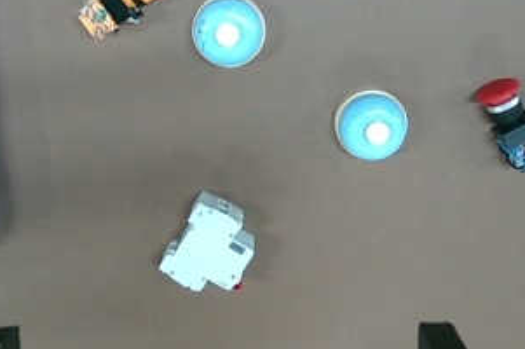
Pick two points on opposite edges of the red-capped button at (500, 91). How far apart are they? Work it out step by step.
Physical size: about 3.8 cm
Endpoints: (477, 99), (520, 85)
Size in the image = sqrt((520 - 477)^2 + (99 - 85)^2) = 45 px
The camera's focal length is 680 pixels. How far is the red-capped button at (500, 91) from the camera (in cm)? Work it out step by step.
Depth = focal length * physical size / size in the image = 680 * 3.8 / 45 = 57.4 cm
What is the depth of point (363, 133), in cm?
58.3
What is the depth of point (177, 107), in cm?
61.2
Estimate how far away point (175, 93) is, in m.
0.610
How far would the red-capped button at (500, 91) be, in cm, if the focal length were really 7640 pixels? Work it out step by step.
Depth = focal length * physical size / size in the image = 7640 * 3.8 / 45 = 645.2 cm
